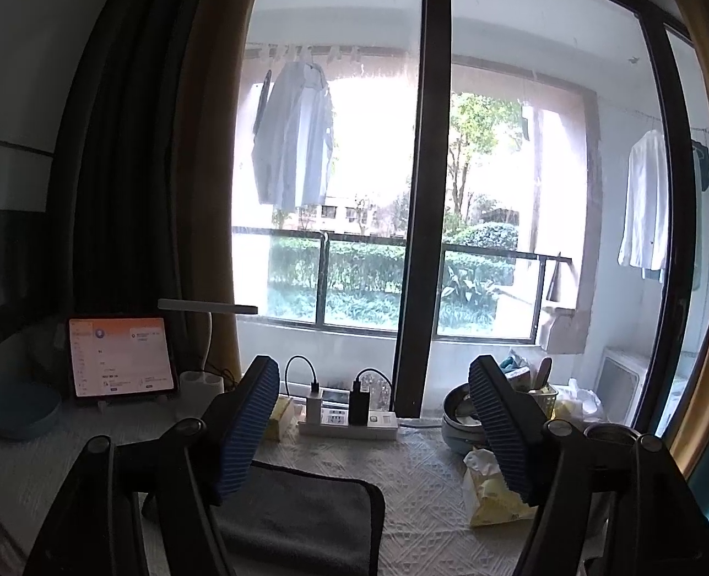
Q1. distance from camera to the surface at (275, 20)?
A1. about 27.3in

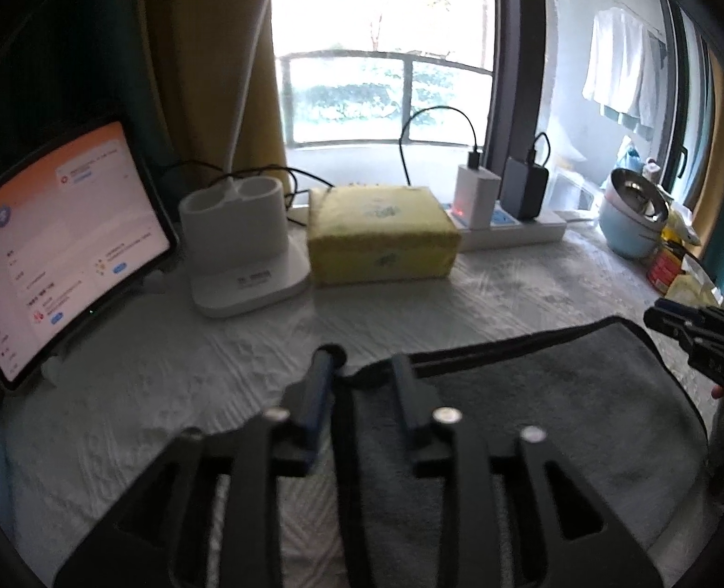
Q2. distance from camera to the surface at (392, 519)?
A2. about 4.0in

